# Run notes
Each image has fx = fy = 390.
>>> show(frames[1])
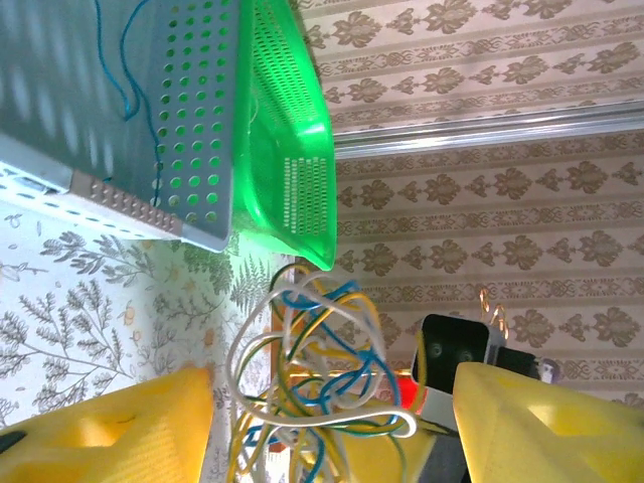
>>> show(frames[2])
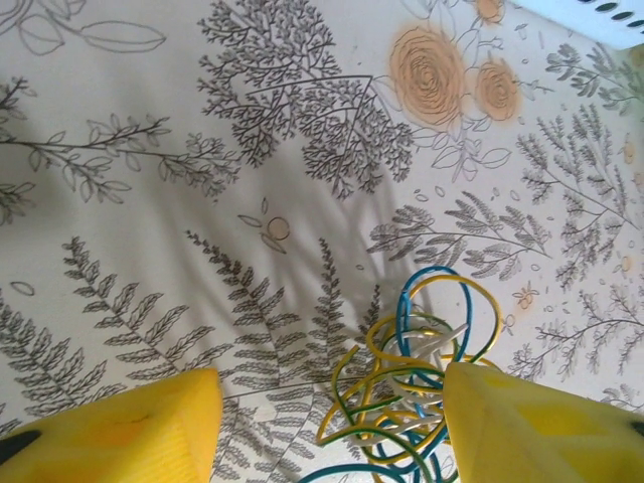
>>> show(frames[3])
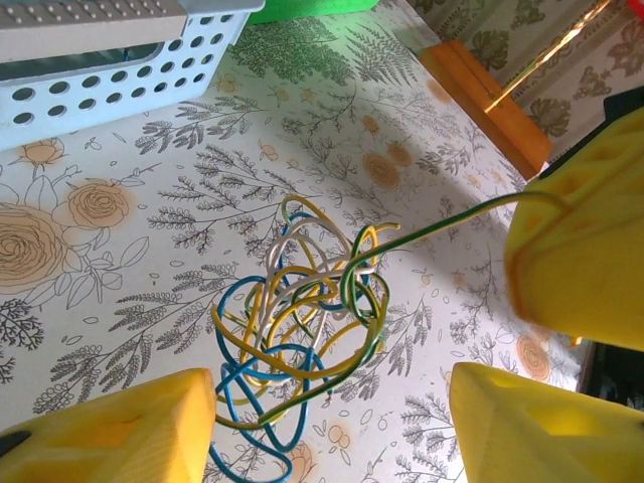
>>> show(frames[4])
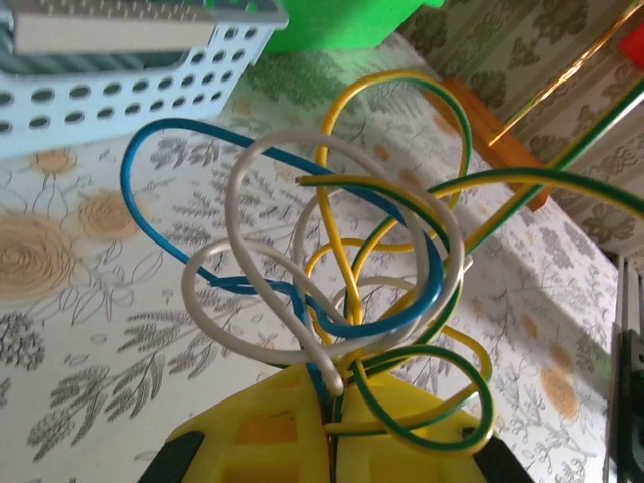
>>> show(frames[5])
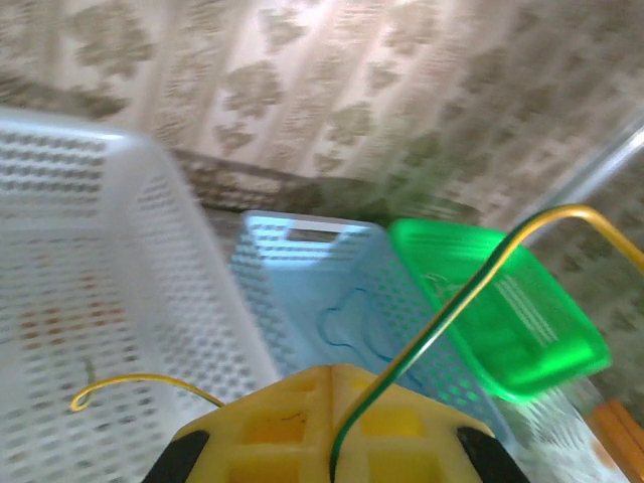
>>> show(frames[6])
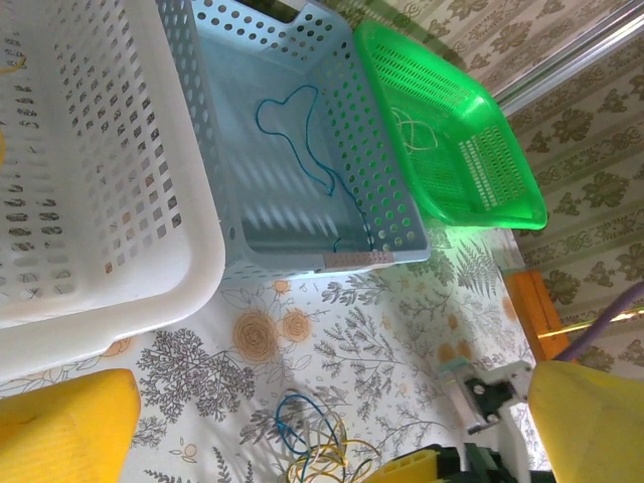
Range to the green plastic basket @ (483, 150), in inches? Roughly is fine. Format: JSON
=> {"value_in": 27}
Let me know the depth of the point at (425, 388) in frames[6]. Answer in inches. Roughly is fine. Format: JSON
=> {"value_in": 16}
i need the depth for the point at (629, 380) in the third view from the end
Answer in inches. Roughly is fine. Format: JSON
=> {"value_in": 14}
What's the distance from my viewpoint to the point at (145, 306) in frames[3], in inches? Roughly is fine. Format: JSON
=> {"value_in": 7}
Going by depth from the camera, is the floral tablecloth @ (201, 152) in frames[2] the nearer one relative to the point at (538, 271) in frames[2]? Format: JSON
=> {"value": true}
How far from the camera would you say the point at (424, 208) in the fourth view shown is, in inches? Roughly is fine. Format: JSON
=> {"value_in": 3}
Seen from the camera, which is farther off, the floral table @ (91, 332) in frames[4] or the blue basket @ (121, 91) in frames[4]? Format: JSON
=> {"value": "blue basket"}
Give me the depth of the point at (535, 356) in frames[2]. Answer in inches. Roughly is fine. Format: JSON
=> {"value_in": 7}
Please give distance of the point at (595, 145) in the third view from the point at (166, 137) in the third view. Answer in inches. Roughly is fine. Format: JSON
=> {"value_in": 9}
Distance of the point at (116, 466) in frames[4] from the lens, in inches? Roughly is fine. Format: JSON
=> {"value_in": 5}
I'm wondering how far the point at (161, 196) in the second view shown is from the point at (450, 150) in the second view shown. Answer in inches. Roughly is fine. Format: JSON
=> {"value_in": 5}
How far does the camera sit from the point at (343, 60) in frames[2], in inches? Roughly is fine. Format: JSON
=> {"value_in": 5}
